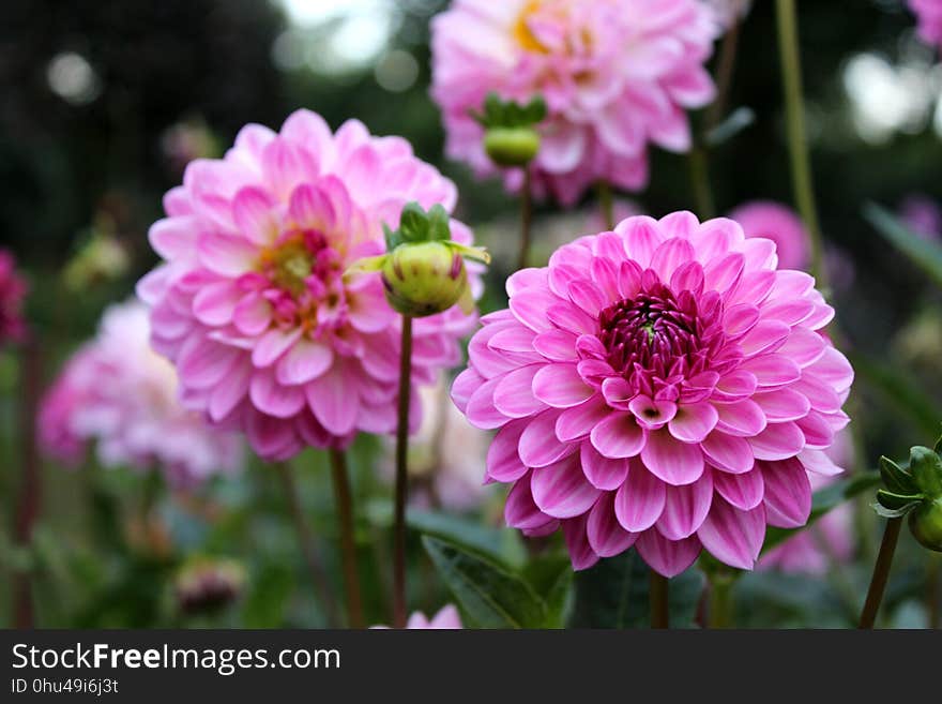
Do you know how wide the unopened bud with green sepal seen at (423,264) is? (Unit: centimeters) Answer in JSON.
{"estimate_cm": 2.3}
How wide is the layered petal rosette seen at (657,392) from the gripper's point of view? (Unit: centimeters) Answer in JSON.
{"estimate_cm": 9.3}
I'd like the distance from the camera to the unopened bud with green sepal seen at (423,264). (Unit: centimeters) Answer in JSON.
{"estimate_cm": 40.1}
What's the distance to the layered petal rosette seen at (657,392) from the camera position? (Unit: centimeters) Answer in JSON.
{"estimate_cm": 37.7}
